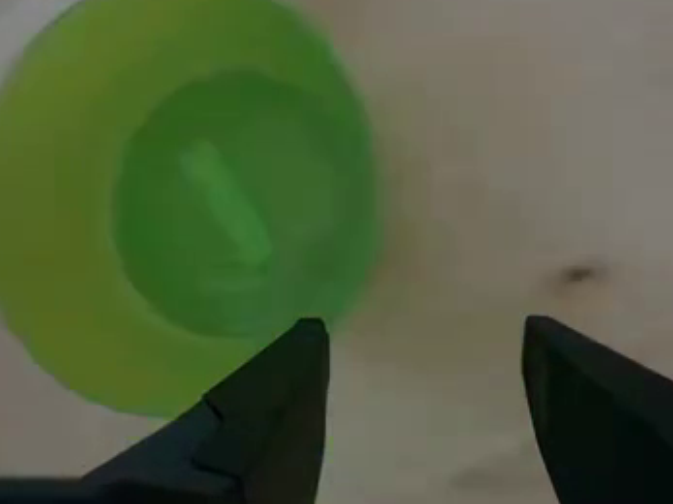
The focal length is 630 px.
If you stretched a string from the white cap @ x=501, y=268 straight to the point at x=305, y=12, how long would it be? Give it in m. I can't tell, because I don't see any white cap.
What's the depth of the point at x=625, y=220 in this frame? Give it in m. ~0.180 m
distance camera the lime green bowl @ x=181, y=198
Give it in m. ~0.215 m
